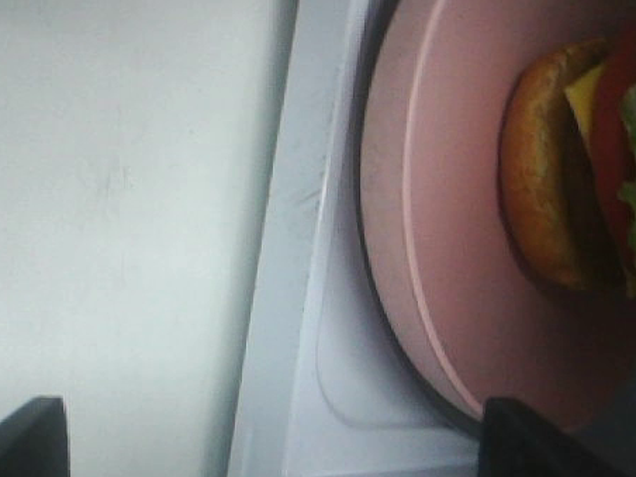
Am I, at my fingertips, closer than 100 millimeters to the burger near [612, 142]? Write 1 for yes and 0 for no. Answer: 0
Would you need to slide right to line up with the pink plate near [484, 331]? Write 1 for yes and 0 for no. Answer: 1
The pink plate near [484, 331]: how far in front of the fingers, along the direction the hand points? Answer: I'd say 5.5 inches.
